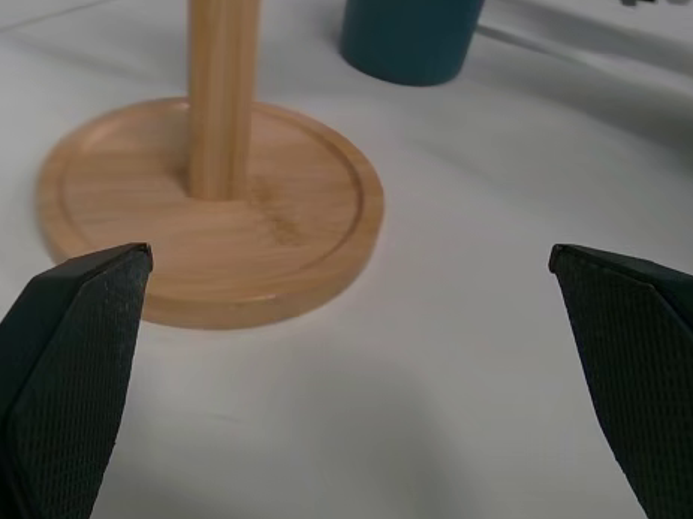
- I'm trying to figure out if the spot at pixel <336, 94> or the spot at pixel <403, 479> is closer to the camera. Which?
- the spot at pixel <403, 479>
- Distance to the wooden mug tree located at <220, 27> exceeds distance to the spot at pixel <650, 337> by how much, in inches?
- 3.5 inches
- Say which is more distant from the camera: the spot at pixel <246, 386> or the spot at pixel <578, 302>.
- the spot at pixel <246, 386>
- Between the spot at pixel <578, 302> and the wooden mug tree located at <220, 27>, what's the distance, in inches?
- 5.0 inches
- quick check: the spot at pixel <163, 308> or the spot at pixel <121, 135> closer to cam?
- the spot at pixel <163, 308>
- How long would a straight line from the spot at pixel <650, 337> to the spot at pixel <246, 386> be, in inches?
- 4.4 inches
